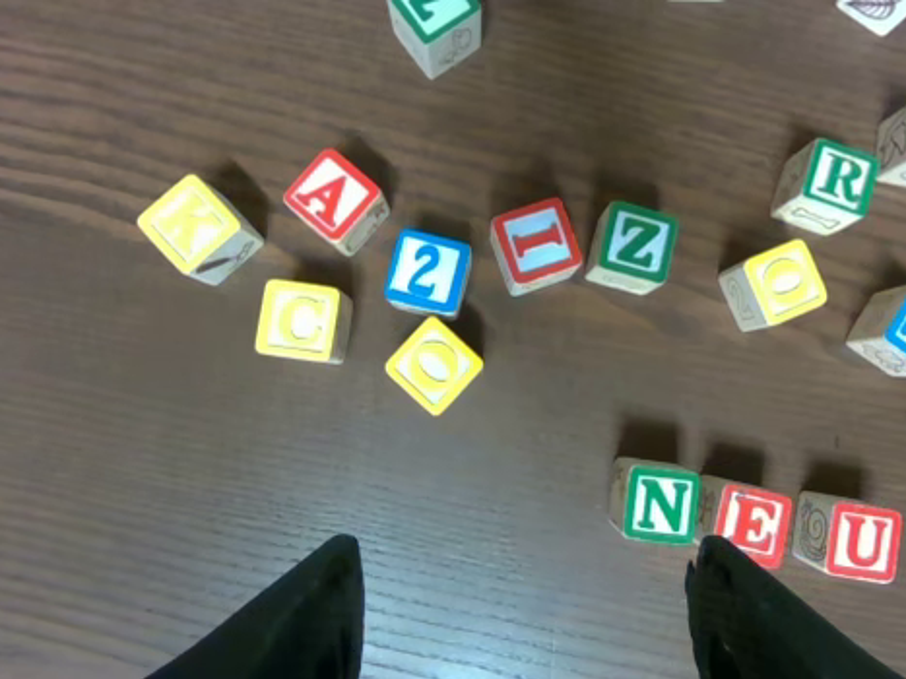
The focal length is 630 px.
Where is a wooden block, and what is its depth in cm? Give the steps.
Location: (332, 196)
Opposite edges: (314, 231), (362, 175)
Span in pixels = √((362 - 314)² + (231 - 175)²) = 74 px
True span ≈ 3.0 cm
Distance = focal length × true span / span in pixels = 630 × 3.0 / 74 = 25.5 cm
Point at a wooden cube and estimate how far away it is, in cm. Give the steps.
Location: (846, 534)
Opposite edges: (840, 577), (853, 501)
Span in pixels = √((853 - 840)² + (577 - 501)²) = 77 px
True span ≈ 3.2 cm
Distance = focal length × true span / span in pixels = 630 × 3.2 / 77 = 26.2 cm
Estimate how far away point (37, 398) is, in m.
0.270
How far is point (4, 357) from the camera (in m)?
0.270
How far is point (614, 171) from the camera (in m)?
0.294
